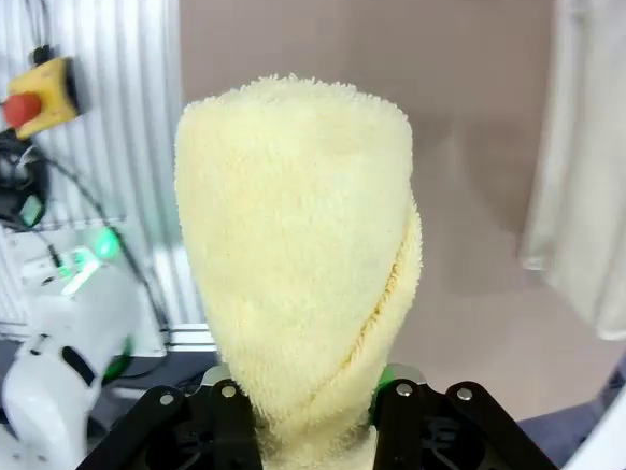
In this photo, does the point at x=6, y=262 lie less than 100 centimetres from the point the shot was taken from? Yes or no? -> Yes.
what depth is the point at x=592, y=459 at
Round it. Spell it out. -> Sixty-five centimetres.
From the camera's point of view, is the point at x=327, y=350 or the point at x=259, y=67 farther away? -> The point at x=259, y=67.
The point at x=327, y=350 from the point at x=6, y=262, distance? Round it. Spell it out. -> Sixty-six centimetres.
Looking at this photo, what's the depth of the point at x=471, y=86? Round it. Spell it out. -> Twenty-eight centimetres.
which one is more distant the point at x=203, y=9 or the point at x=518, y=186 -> The point at x=518, y=186.
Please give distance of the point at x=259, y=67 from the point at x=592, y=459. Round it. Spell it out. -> One hundred four centimetres.
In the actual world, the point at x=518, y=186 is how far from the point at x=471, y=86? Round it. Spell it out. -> Eleven centimetres.
